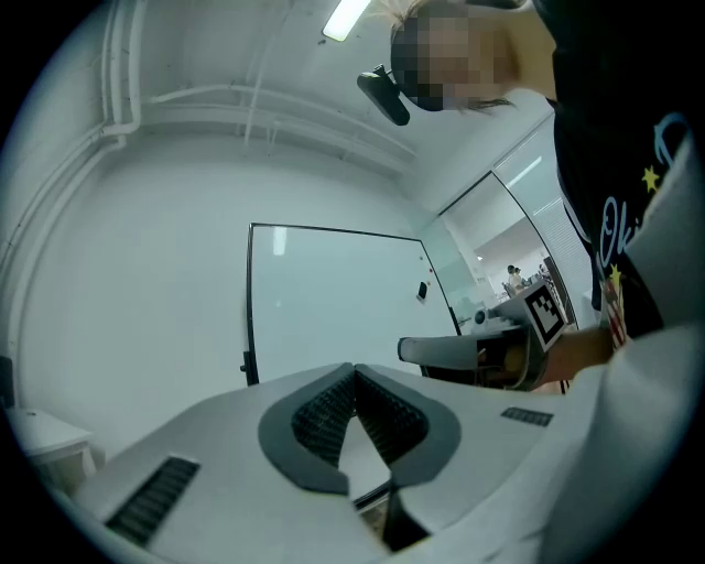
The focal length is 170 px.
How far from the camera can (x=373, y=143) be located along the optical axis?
1645mm

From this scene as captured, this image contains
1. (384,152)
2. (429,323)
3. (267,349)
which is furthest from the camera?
(384,152)

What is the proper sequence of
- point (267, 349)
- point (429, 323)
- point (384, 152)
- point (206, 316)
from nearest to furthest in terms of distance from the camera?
point (267, 349)
point (206, 316)
point (429, 323)
point (384, 152)

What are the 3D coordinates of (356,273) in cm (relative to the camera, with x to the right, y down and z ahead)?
(1.7, -3.1, 74.6)

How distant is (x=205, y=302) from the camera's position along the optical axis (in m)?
0.637

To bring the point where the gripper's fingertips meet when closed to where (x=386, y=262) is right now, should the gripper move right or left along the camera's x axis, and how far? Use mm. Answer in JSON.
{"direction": "right", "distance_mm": 169}

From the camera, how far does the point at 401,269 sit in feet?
2.944

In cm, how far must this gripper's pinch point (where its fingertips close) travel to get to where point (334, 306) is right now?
53.2

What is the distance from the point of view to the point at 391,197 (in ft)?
6.259

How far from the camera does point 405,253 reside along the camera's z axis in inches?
38.41

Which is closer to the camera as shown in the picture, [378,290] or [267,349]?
[267,349]

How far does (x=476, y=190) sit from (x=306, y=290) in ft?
6.917

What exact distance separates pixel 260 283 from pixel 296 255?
18.6 cm

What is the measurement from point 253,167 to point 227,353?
4.465 feet

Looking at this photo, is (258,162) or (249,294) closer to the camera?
(249,294)

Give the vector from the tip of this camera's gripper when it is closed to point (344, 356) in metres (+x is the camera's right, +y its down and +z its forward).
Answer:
(-0.038, 0.222, 0.461)

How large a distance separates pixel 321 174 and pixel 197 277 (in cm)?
137.5

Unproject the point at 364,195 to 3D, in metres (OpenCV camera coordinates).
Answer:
(0.120, -0.893, 1.626)

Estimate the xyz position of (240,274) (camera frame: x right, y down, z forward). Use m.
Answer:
(-0.582, -0.030, 0.770)

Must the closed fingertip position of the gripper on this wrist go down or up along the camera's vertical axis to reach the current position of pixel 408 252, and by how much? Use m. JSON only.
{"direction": "up", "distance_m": 0.226}

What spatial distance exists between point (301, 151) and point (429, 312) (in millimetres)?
1938

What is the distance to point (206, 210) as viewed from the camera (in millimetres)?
787

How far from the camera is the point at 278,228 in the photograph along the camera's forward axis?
0.659 metres

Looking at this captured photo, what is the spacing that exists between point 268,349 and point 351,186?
1669mm

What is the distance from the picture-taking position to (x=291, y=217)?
1074mm

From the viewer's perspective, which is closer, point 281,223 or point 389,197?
point 281,223

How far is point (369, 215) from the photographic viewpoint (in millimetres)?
1517
